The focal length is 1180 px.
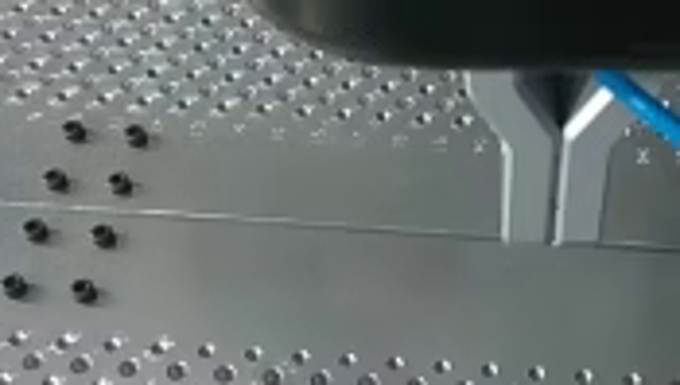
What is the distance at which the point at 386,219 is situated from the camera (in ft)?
1.793

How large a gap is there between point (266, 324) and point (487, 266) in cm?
10.1

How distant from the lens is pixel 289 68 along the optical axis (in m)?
0.613

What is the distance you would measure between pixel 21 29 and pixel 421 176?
233 millimetres

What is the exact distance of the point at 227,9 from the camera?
2.113ft

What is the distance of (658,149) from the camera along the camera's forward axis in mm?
565

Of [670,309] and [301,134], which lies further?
[301,134]

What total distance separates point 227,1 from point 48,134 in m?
0.122

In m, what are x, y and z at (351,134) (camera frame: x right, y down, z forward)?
(0.006, -0.029, 0.581)

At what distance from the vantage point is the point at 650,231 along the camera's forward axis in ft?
1.749

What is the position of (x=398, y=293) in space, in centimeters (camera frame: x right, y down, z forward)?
(2.6, 4.4, 52.1)

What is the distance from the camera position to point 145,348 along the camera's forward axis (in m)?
0.512

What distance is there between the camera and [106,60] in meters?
0.623

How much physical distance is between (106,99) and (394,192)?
0.515 ft

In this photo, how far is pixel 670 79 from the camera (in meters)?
0.593

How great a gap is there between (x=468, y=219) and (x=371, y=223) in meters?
0.045

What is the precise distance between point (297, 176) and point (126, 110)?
0.318ft

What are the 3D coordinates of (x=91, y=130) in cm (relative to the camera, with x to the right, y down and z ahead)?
(-12.0, -3.1, 59.2)

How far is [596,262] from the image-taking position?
525 mm
